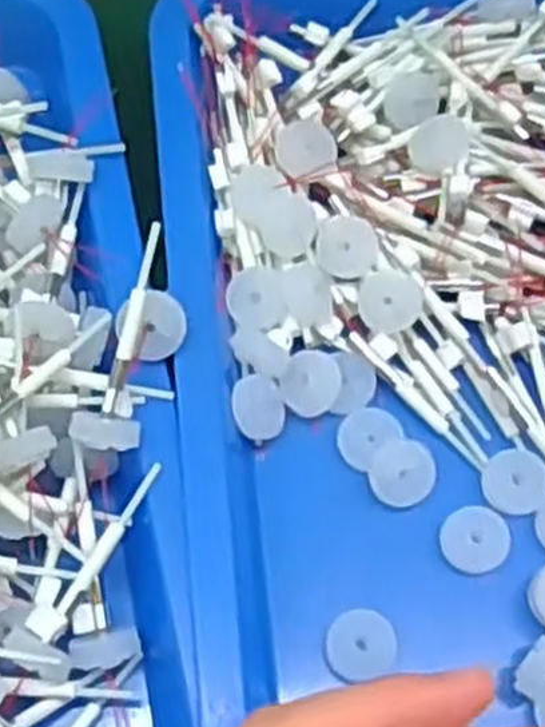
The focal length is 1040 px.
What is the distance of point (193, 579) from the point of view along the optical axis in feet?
0.967

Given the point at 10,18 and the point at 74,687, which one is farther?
the point at 10,18

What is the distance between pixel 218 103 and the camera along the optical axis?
368mm

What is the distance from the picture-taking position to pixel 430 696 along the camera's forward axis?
0.194 metres

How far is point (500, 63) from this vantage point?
1.271 feet

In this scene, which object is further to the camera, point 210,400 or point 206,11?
point 206,11

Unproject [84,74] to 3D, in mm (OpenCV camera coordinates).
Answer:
(-67, -102, 371)

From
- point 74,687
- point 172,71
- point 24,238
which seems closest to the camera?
point 74,687

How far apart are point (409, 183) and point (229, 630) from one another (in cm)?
17.1

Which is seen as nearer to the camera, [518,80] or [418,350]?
[418,350]

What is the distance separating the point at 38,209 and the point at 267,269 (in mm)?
77

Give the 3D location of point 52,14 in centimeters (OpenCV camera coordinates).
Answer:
(-8.0, -12.6, 38.0)

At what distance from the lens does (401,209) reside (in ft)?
1.192

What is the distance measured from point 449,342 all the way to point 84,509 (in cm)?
13.5

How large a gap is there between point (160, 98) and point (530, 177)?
13.1cm

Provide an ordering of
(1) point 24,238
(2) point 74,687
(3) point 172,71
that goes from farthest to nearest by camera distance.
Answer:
(3) point 172,71 → (1) point 24,238 → (2) point 74,687

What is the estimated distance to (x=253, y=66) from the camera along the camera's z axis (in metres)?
0.376

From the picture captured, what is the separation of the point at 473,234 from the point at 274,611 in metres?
0.145

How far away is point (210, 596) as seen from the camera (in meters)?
0.293

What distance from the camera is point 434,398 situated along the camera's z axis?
348 millimetres

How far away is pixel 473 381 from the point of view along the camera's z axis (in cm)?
35.3

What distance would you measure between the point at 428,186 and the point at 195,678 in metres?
0.186

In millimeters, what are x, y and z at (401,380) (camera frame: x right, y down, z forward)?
(43, 6, 349)
